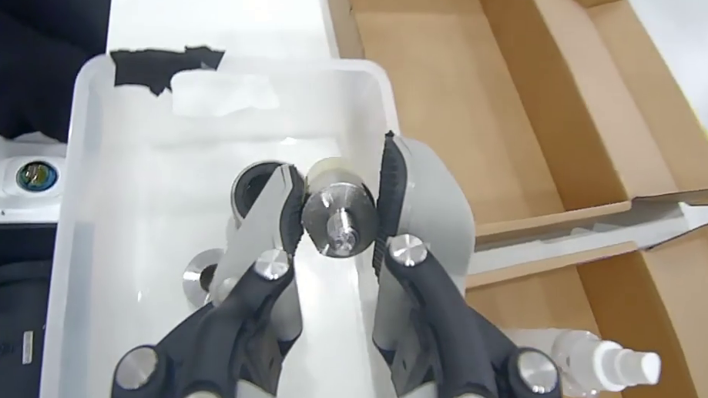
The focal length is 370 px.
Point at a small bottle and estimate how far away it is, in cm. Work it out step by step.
Location: (593, 364)
Edge pixels: (581, 396), (585, 330)
Size in the image = √((585 - 581)² + (396 - 330)²) = 66 px
Physical size ≈ 3.7 cm
Distance from the camera = focal length × physical size / size in the image = 370 × 3.7 / 66 = 20.7 cm
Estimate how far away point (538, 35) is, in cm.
38.4
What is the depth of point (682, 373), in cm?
25.8
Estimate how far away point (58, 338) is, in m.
0.165
